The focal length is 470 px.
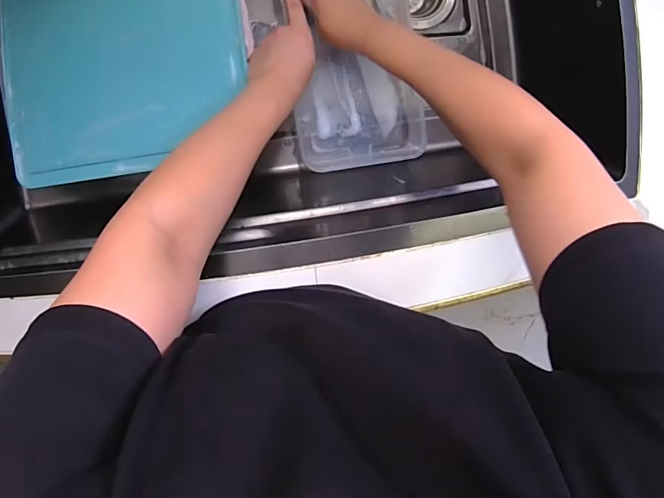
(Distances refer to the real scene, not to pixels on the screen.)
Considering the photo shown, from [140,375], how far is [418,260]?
0.27 meters

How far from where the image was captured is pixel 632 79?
38.8 cm

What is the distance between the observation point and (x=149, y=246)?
10.22 inches

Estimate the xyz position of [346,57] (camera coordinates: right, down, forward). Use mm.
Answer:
(20, -225, 526)

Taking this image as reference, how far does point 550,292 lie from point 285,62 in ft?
1.07

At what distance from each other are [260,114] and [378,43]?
0.14 meters

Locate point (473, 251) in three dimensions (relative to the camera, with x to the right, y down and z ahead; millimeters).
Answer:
(130, 5, 418)

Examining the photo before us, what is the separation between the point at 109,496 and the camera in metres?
0.14

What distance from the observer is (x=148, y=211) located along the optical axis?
27.3 cm

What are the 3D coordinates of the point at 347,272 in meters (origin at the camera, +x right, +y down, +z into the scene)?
(0.013, 0.020, 0.398)

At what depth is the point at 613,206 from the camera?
0.777 feet

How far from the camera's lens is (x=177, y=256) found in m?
0.28

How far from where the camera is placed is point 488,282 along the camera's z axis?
433 millimetres

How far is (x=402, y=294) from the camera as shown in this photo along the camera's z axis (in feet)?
1.35

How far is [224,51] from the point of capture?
1.469ft
